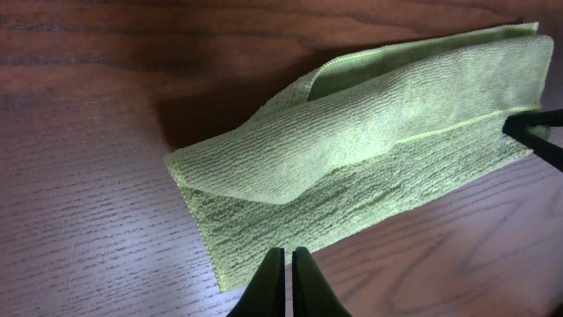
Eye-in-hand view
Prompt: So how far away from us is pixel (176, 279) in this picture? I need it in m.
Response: 0.180 metres.

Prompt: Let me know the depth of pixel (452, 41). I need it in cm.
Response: 22.3 centimetres.

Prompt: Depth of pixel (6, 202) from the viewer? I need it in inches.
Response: 5.5 inches.

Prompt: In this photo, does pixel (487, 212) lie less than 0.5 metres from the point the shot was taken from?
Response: Yes.

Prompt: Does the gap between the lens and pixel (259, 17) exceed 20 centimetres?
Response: No.

